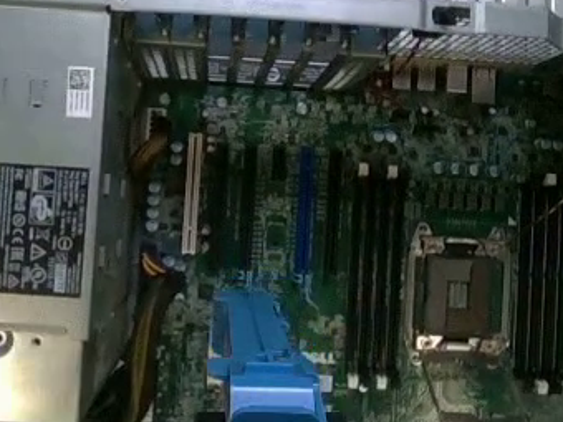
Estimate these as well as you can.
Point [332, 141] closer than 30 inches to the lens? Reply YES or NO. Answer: YES
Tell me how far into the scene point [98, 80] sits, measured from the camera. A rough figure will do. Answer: about 13 inches
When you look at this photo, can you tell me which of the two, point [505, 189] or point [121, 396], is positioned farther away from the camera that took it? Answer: point [505, 189]
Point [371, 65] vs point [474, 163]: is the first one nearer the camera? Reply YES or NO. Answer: YES
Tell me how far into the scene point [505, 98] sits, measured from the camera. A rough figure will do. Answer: about 19 inches
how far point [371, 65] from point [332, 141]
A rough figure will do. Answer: about 4 inches
